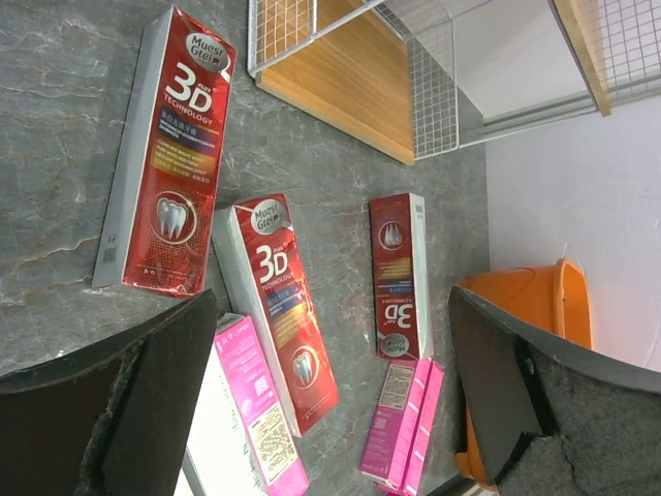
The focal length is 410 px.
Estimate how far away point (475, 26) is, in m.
0.642
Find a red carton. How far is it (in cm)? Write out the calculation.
Location: (398, 216)
Opposite edges: (396, 196), (405, 359)
Span in pixels = √((405 − 396)² + (359 − 196)²) = 163 px
Actual span ≈ 19.2 cm
Distance from the camera = focal length × actual span ÷ span in pixels = 410 × 19.2 ÷ 163 = 48.3 cm
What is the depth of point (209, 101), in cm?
29.4
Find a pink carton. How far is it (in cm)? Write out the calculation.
Location: (388, 444)
Opposite edges: (375, 415), (416, 425)
Span in pixels = √((416 − 375)² + (425 − 415)²) = 42 px
Actual span ≈ 5.0 cm
Distance from the camera = focal length × actual span ÷ span in pixels = 410 × 5.0 ÷ 42 = 48.8 cm
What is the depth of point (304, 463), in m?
0.384
